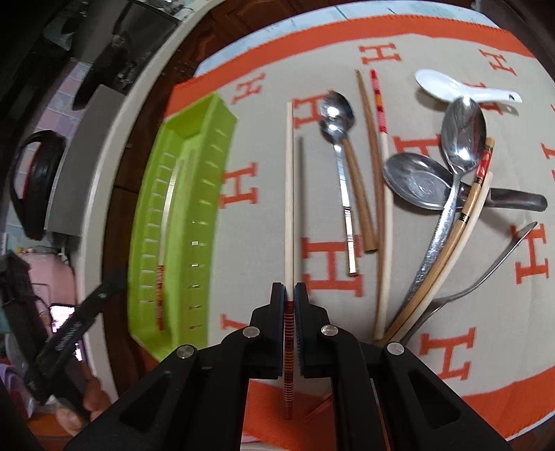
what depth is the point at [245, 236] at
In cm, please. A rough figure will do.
19 cm from the camera.
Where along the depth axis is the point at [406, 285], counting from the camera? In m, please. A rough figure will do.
Around 0.13 m.
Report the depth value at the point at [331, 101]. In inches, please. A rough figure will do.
Looks like 6 in.
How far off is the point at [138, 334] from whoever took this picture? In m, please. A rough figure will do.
That's 0.20 m.
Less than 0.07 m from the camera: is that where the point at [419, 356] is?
No.
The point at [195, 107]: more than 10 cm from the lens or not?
Yes.
